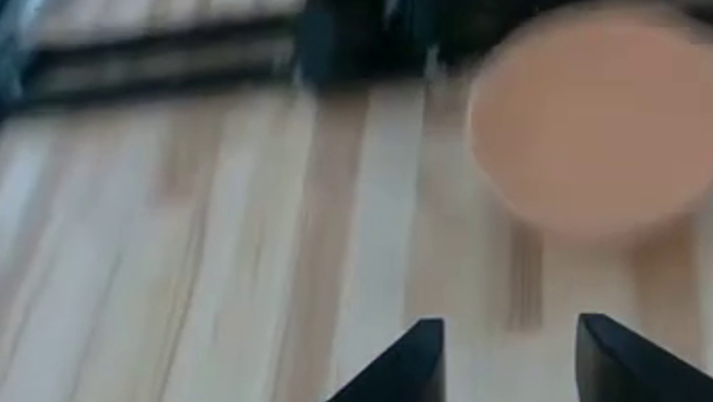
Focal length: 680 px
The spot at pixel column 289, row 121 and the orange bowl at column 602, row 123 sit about 24.7 centimetres from each other.
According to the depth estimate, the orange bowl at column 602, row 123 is 39.7 centimetres from the camera.
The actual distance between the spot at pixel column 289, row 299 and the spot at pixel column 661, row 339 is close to 23.4 centimetres.
